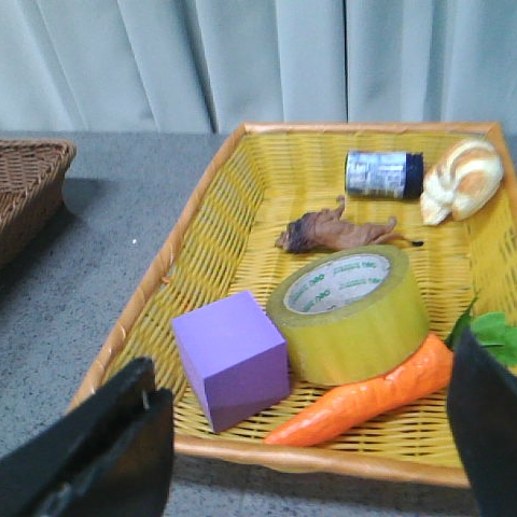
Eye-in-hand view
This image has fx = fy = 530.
Which direction, left or right, aligns the end effector with the purple block?
=> Left
Which direction, left or right, aligns the end effector with the toy carrot?
=> Right
Which direction, left or right, aligns the end effector with the tape?
=> Right
Which direction, left or right, aligns the end effector with the yellow basket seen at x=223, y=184?
=> Left
What vertical jog, in the gripper's frame, puts the fingertips in line with the toy carrot? Report lengths in millimeters.
=> Down 138 millimeters
how far do I still have to push forward to be even with the toy carrot
Report lengths in millimeters.
=> 187 millimeters
